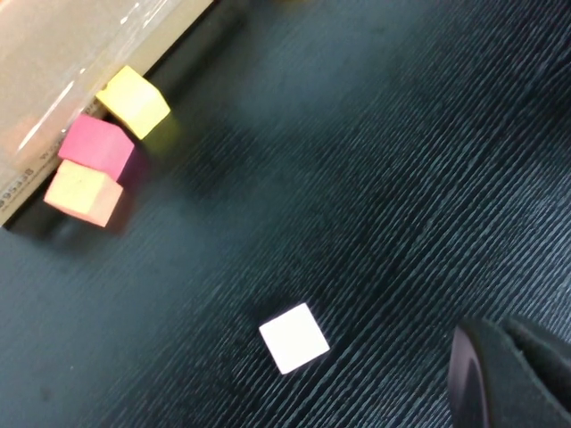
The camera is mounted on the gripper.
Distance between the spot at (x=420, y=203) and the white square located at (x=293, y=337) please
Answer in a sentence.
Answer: Taking depth into account, the spot at (x=420, y=203) and the white square located at (x=293, y=337) are 13.8 cm apart.
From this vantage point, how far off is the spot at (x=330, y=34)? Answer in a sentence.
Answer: Seen from the camera, the spot at (x=330, y=34) lies at a depth of 46.1 cm.
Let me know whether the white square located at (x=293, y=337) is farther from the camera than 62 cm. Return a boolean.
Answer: false
